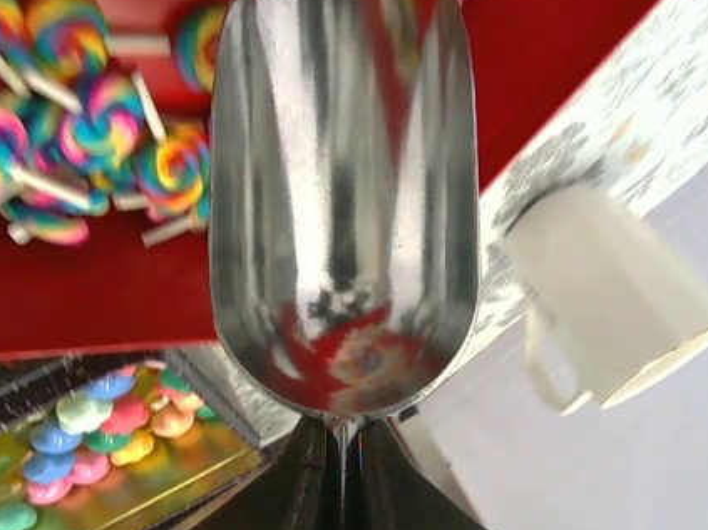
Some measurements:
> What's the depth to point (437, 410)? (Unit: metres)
0.632 m
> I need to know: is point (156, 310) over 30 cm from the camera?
No
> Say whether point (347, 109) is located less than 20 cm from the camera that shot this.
Yes
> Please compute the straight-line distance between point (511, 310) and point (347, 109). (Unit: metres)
0.428 m
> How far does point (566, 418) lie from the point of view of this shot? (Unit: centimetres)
55.2 cm
